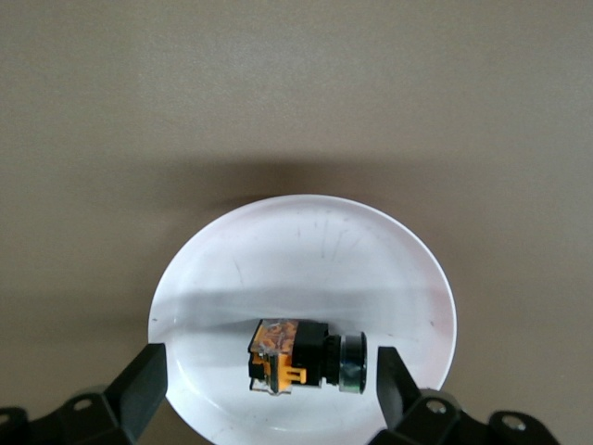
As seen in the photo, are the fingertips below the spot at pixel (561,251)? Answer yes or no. yes
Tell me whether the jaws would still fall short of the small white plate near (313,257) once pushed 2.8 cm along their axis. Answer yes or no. yes
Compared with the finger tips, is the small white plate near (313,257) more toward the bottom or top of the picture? top
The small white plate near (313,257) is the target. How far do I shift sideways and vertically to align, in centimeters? 2 cm to the right, then 3 cm up
